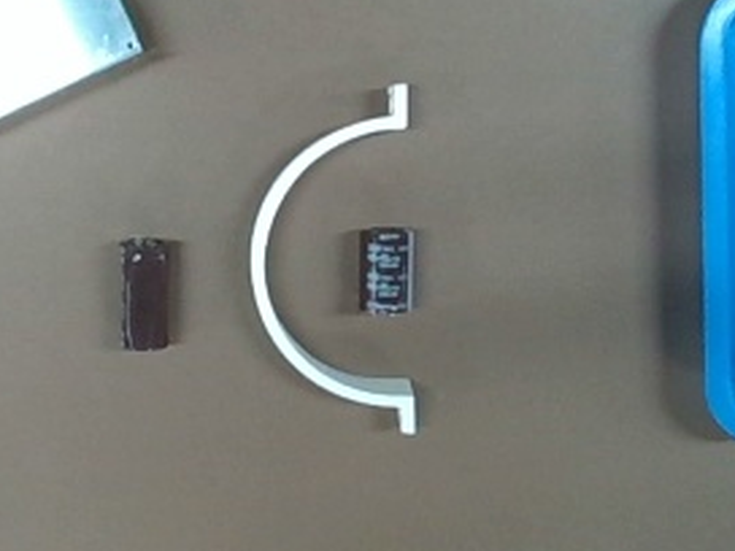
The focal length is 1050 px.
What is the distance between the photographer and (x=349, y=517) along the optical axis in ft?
2.131

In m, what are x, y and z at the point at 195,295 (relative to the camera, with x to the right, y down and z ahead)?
(-0.102, 0.012, 0.615)

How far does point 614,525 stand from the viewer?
2.202 ft

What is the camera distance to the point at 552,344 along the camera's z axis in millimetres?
647

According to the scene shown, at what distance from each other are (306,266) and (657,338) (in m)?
0.212

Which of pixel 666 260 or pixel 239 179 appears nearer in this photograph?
pixel 239 179

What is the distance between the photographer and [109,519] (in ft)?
2.071

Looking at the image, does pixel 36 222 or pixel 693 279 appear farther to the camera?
pixel 693 279

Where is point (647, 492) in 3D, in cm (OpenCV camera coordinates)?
(16.5, 13.0, 67.0)

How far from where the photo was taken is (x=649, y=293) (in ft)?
2.129

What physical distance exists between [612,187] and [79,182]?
30.9 centimetres

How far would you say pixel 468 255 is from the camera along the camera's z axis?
631 mm

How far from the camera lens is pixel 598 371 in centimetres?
65.3

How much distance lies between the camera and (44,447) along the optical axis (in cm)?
61.8

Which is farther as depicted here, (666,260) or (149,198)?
(666,260)

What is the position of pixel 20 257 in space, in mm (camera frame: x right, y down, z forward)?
(-205, -10, 598)

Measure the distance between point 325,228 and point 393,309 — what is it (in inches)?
2.46

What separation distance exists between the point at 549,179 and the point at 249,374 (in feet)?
0.685

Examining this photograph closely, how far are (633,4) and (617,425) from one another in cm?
24.7

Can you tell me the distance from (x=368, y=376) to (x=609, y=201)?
6.81 inches

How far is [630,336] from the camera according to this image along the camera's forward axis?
65.2 cm
